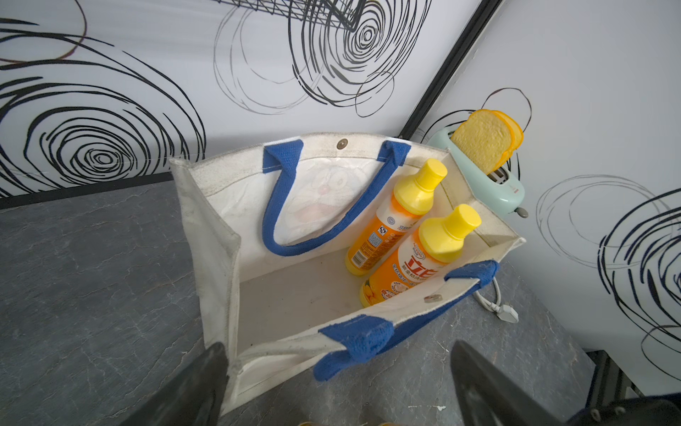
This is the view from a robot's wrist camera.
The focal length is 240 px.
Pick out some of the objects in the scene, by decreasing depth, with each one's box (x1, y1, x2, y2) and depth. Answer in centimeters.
bread slice: [451, 109, 524, 174]; 47.1 cm
light green toaster: [427, 125, 528, 218]; 47.1 cm
orange bottle: [345, 158, 447, 275]; 29.2 cm
white tote bag: [171, 133, 525, 414]; 26.6 cm
orange bottle: [360, 204, 481, 307]; 26.2 cm

